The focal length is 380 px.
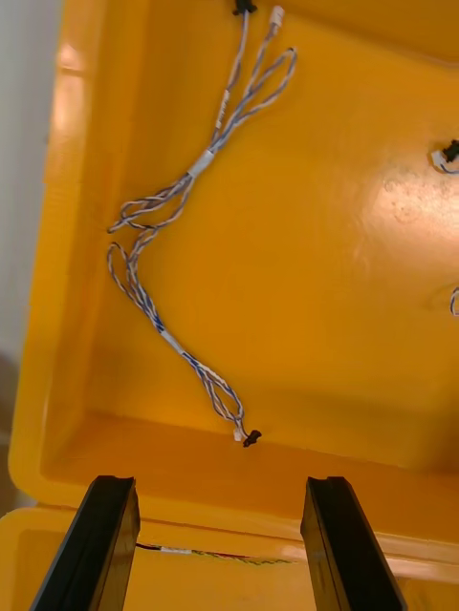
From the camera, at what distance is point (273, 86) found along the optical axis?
0.701 ft

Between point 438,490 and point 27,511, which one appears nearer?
point 27,511

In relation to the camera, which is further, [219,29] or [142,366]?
[142,366]

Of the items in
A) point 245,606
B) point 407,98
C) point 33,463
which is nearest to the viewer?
point 33,463

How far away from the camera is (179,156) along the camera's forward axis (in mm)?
221

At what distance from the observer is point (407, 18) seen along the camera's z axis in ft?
0.635

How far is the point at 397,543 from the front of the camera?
0.750 ft

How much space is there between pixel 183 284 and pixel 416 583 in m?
0.326

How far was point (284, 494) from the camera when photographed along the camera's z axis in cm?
23.6

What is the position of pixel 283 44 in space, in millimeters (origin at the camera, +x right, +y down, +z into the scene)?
(35, -146, 208)

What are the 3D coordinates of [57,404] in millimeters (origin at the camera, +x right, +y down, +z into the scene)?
(-89, 54, 205)

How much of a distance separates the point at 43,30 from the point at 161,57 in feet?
0.211

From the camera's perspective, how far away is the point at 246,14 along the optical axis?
0.200 m

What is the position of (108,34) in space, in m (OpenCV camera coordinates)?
(-0.048, -0.115, 0.159)

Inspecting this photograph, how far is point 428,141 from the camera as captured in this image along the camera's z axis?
22.6 cm

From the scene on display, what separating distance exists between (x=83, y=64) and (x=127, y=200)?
8.1cm

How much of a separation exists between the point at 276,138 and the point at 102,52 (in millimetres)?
105

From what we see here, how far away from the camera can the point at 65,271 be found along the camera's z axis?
173 mm

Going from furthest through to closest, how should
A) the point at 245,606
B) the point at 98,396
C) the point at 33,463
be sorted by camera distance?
the point at 245,606, the point at 98,396, the point at 33,463

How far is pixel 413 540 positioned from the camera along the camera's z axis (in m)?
0.229

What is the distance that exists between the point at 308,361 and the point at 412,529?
121 mm

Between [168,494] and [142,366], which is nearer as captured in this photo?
[168,494]

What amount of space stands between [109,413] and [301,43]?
0.260m
